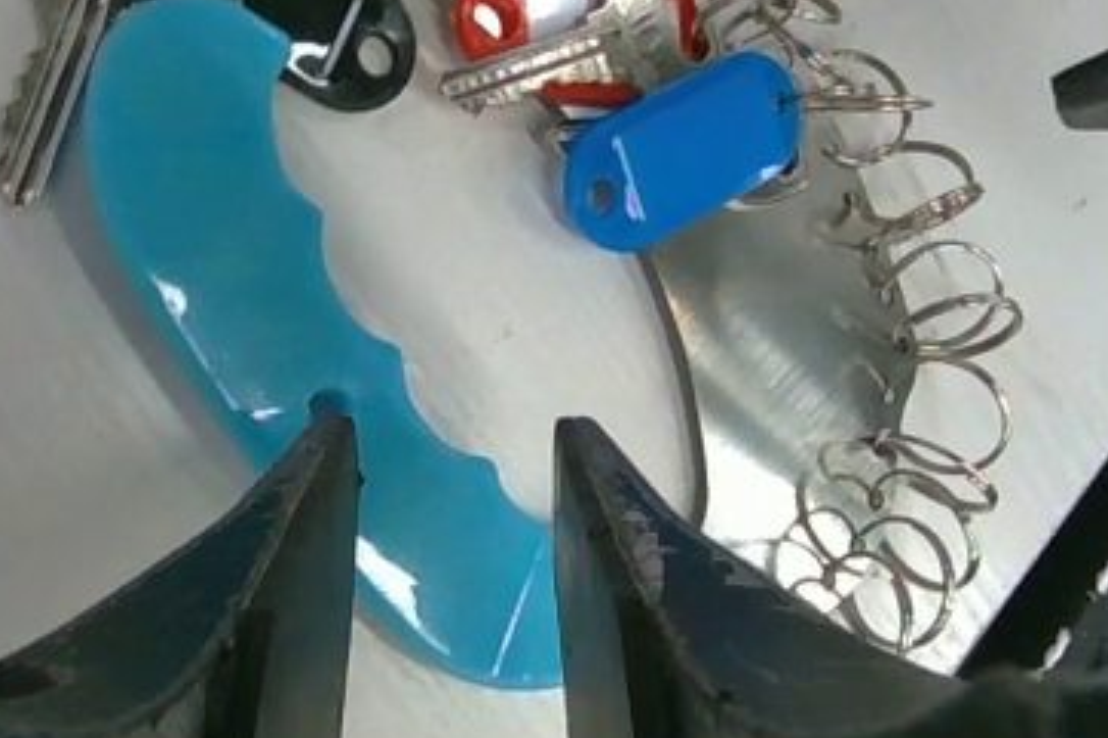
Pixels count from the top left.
Estimate the blue-tagged key at (705, 139)'s real width, not how big it looks in the image. I need it in centimetres. Reply in plain English.
Answer: The breadth of the blue-tagged key at (705, 139) is about 2.2 centimeters.
